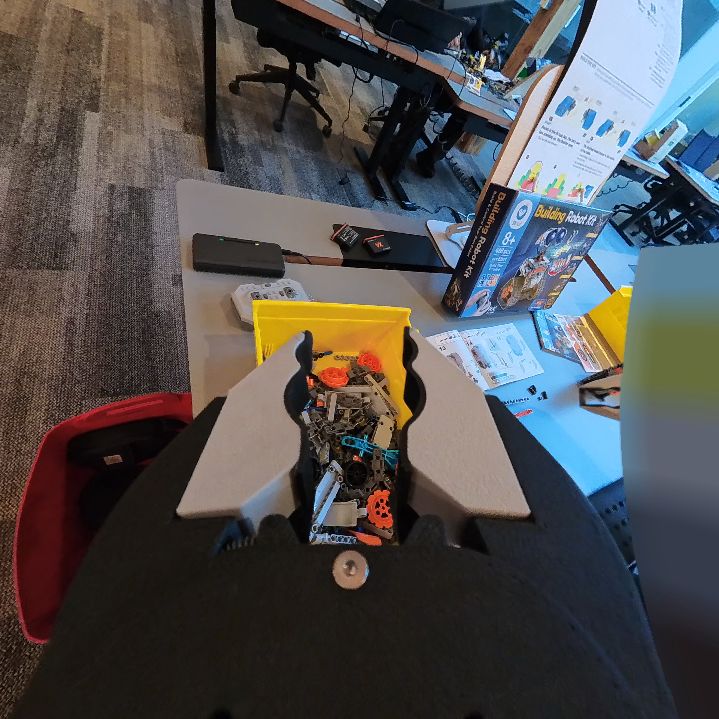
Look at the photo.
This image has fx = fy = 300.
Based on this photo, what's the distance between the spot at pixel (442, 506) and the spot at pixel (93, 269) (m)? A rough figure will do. It's about 1.47 m.
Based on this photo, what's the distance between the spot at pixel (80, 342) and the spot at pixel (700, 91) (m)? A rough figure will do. It's about 8.27 m.
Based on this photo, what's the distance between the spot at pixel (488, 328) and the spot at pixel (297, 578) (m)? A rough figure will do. It's about 0.66 m.
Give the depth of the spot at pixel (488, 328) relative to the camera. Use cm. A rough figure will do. It's about 64 cm away.
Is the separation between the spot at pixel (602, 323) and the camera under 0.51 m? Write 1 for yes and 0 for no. 0
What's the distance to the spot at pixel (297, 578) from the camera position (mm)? It's 49 mm away.
